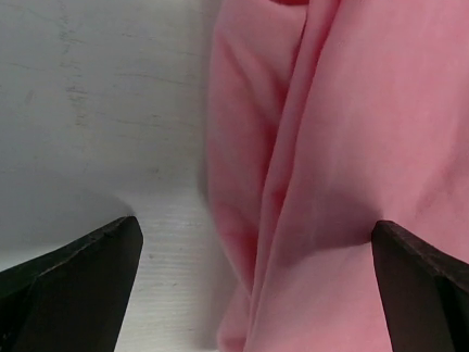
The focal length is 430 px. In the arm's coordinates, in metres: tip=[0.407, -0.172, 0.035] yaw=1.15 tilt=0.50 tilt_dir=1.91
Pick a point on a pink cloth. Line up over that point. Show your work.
Pink cloth: at (419, 71)
Where the gripper would land: (254, 229)
Offset right in the picture ~ 0.049 m
Offset up in the picture ~ 0.054 m
Picture right, in the arm's axes = (cos(yaw), sin(yaw)) = (cos(1.15), sin(1.15)) = (0.408, 0.913)
Picture up, in the arm's axes = (-sin(yaw), cos(yaw)) = (-0.913, 0.408)
Move = offset right * picture right + offset up * picture up = 0.049 * (0.408, 0.913) + 0.054 * (-0.913, 0.408) = (-0.029, 0.067) m
Target = tip + move = (0.407, -0.172) + (-0.029, 0.067) = (0.378, -0.105) m
Distance to move = sqrt((-0.029)**2 + 0.067**2) = 0.073 m
Lined up already (within 0.02 m)? 0.073 >= 0.02, so no
